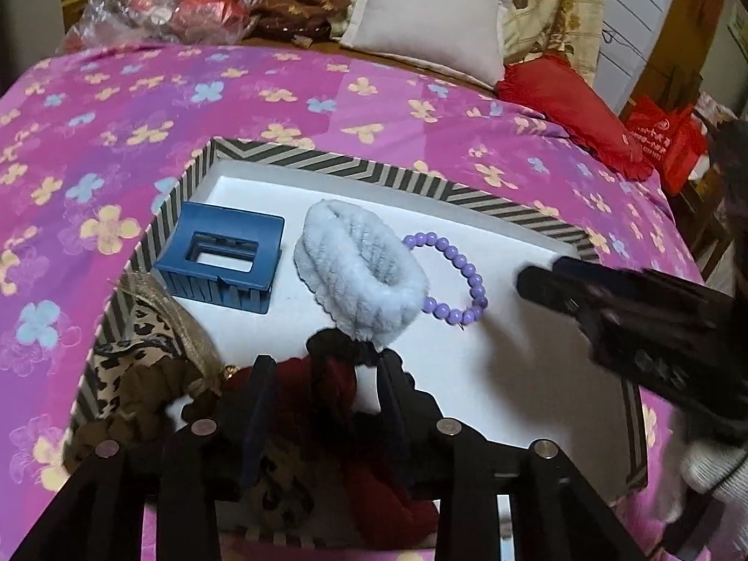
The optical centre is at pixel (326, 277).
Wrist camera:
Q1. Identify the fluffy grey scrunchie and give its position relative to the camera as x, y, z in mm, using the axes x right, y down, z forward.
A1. (17, 0, 150)

